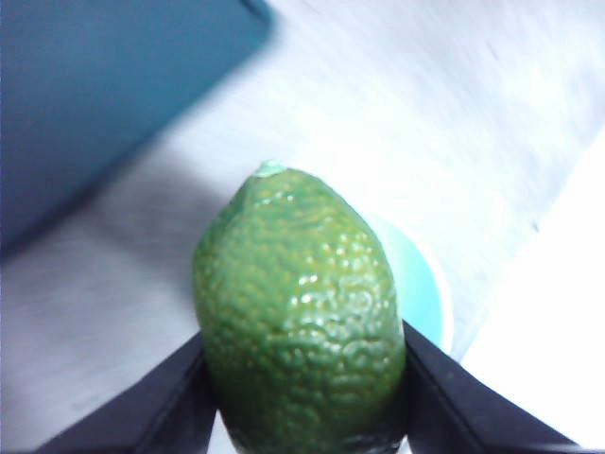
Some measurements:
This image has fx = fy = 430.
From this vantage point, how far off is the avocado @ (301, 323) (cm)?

7.8 cm.

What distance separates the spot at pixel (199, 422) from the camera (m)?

0.095 m.

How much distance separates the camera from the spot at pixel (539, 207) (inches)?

13.5 in.

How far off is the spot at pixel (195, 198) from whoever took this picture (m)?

0.268 m.

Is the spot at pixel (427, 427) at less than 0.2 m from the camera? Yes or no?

Yes.

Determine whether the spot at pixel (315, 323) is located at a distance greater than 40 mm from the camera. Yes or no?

Yes.

